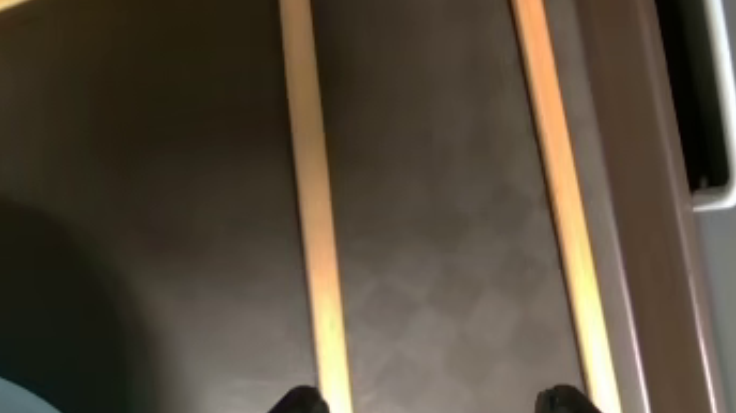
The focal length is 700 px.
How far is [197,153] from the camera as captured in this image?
164mm

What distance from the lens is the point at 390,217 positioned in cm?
17.3

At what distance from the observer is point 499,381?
0.587ft

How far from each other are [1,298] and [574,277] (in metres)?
0.14

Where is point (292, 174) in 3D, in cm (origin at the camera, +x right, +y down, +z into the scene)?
(-1.8, -0.8, 16.8)

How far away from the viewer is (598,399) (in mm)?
184

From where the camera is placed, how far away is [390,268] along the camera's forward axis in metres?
0.17

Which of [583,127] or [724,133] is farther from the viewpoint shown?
[583,127]

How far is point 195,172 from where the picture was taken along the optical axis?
16.4cm

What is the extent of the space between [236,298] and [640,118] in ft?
0.37

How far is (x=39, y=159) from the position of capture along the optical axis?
15.9cm

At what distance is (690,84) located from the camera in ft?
0.56

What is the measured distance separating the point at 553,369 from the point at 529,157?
2.21 inches

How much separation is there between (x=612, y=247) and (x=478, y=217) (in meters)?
0.04

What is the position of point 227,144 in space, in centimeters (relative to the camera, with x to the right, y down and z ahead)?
(-3.2, -1.5, 16.5)

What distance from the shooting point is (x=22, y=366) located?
0.523 ft

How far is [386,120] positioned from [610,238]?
6.9 cm

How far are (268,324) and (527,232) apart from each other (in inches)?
2.72

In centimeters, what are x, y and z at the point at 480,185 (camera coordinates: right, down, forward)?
(2.9, -0.6, 17.6)
